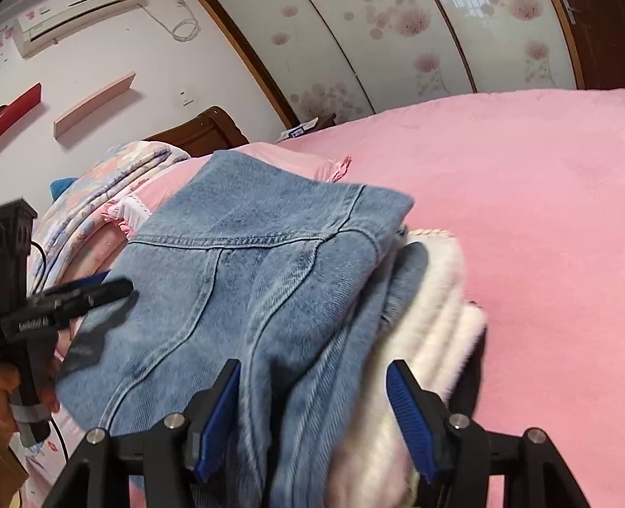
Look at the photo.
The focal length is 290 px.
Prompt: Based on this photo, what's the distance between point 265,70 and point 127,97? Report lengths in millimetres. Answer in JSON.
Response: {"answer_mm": 1101}

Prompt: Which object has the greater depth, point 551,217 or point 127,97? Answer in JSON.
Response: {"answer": "point 127,97"}

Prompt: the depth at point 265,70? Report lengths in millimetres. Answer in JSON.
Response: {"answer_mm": 1870}

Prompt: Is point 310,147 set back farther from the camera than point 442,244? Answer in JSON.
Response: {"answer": true}

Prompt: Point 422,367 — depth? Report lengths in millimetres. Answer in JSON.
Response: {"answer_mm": 139}

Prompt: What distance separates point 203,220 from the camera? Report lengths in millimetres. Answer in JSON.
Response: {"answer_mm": 216}

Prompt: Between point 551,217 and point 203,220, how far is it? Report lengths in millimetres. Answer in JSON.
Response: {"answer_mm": 468}

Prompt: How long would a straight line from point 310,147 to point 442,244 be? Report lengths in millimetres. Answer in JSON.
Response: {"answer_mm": 1113}

